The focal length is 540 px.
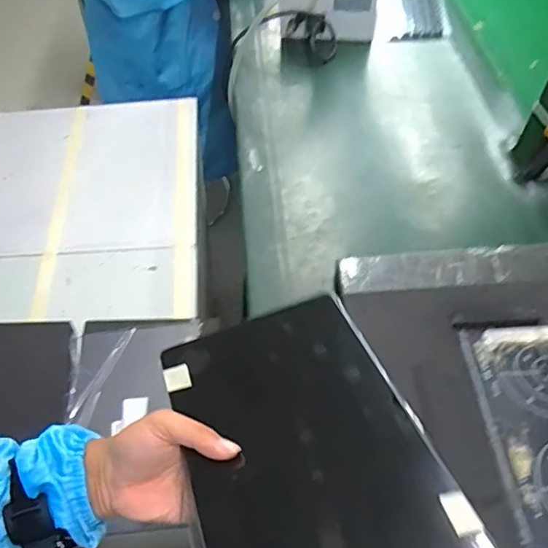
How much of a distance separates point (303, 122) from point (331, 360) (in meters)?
0.481

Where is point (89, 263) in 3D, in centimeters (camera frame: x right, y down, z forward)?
(-28.2, -1.5, 78.4)

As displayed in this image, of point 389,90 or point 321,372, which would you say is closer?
point 321,372

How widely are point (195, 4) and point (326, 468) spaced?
3.550ft

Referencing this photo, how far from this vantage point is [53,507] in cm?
38.0

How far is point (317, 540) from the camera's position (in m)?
0.338

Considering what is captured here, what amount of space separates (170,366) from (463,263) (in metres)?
0.337

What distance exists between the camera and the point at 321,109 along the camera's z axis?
0.846m

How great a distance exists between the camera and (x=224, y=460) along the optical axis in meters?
0.384

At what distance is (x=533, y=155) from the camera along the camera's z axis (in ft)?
2.298

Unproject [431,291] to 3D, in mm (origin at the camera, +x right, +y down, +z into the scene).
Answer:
(160, 20, 588)

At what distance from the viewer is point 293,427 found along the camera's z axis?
0.403 metres

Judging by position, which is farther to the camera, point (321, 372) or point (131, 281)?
point (131, 281)

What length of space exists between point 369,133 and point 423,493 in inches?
21.92

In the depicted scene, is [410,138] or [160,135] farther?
[160,135]

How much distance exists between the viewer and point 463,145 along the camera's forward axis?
0.766 metres

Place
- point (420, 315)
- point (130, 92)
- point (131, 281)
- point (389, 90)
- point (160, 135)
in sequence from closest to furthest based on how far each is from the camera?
point (420, 315) → point (131, 281) → point (389, 90) → point (160, 135) → point (130, 92)

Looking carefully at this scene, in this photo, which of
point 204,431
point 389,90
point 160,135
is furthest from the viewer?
point 160,135

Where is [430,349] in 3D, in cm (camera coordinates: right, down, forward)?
(14.6, 7.5, 53.8)

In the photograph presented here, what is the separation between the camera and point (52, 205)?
887mm

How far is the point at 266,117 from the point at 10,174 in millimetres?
466

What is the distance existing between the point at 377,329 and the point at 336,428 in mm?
174

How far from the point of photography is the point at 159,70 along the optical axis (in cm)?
123.6
